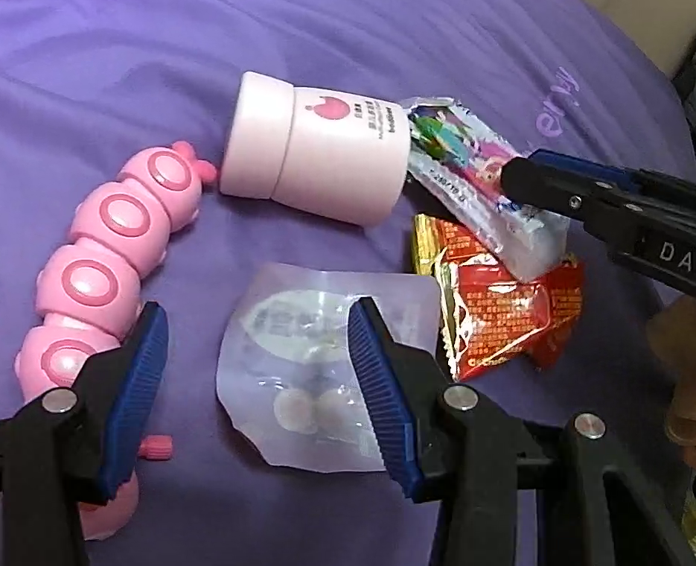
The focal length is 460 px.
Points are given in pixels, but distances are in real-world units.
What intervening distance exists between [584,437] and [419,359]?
0.132ft

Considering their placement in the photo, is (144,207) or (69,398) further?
(144,207)

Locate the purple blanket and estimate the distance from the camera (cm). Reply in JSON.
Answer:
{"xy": [126, 41], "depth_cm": 17.8}

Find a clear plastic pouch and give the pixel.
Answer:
[319,369]

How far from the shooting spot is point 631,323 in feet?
0.750

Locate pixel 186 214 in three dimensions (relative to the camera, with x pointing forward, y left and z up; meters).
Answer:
(0.147, 0.055, 0.023)

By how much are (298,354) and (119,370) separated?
7.4cm

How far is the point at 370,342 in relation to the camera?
0.348 feet

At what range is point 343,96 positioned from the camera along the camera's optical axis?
0.538ft

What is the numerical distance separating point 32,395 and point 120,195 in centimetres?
6.8

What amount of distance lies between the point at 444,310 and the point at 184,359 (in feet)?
0.314

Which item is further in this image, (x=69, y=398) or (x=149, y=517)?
(x=149, y=517)

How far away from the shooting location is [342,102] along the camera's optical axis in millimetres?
161

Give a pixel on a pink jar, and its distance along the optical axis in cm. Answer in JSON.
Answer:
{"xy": [319, 160], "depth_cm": 15.8}

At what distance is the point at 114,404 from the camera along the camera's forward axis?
0.247 ft

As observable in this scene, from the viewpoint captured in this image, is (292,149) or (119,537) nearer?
(119,537)

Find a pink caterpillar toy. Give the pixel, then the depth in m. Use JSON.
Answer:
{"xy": [111, 264], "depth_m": 0.120}

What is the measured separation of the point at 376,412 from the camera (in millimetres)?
98

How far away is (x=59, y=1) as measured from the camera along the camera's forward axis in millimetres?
173

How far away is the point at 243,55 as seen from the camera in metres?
0.200

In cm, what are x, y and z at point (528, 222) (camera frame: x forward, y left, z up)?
(18.2, -7.7, 2.2)
